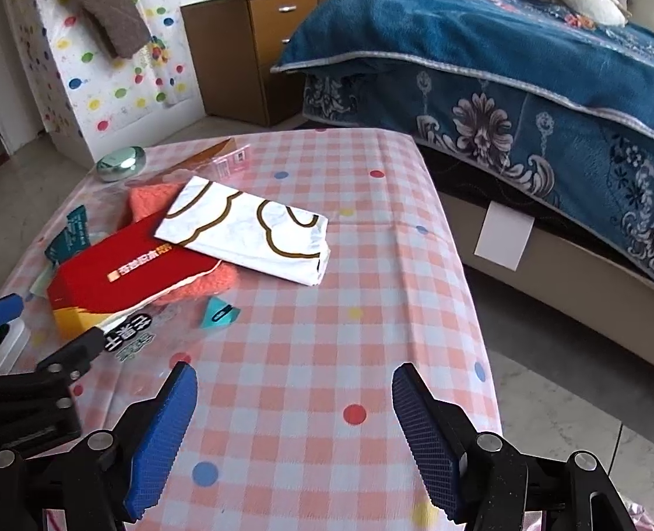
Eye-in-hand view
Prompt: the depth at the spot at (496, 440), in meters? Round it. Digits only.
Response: 0.08

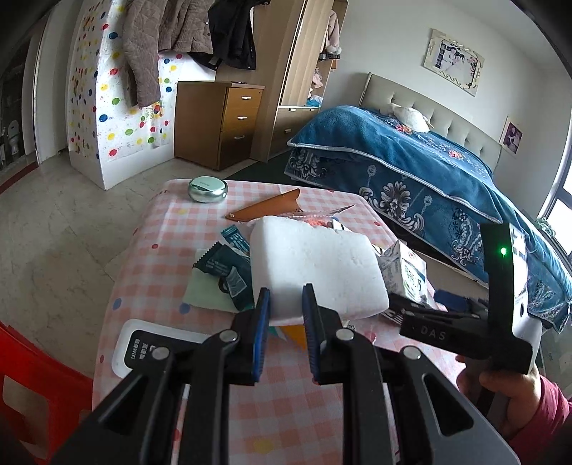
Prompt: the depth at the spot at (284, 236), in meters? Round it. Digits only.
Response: 0.14

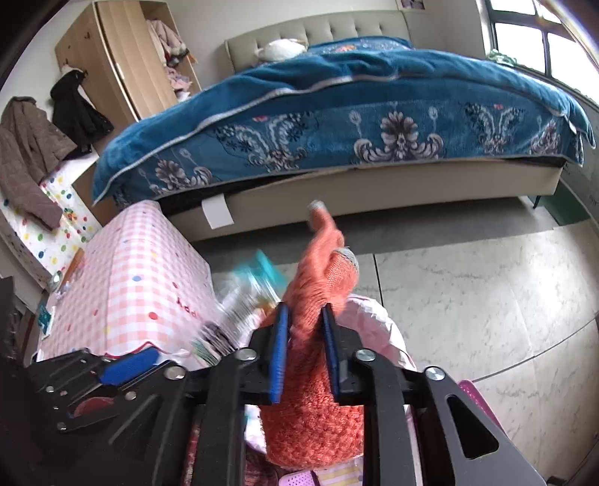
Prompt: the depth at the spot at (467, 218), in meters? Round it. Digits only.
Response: 0.71

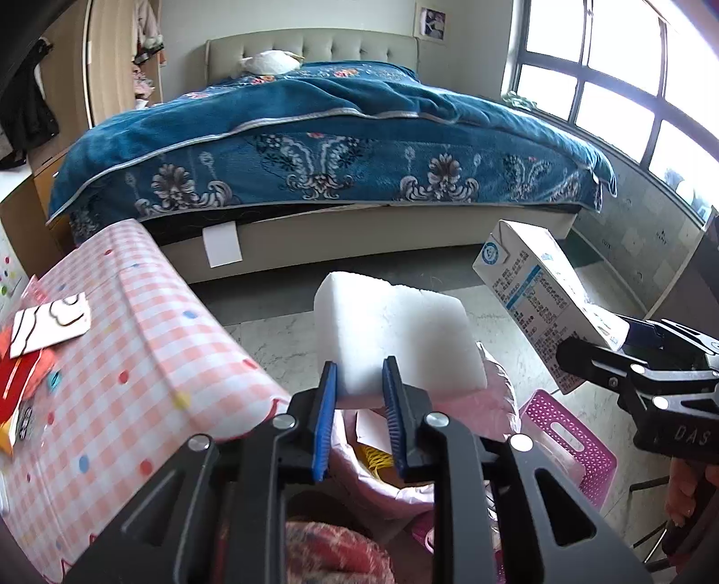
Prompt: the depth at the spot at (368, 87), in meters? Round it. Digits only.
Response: 0.42

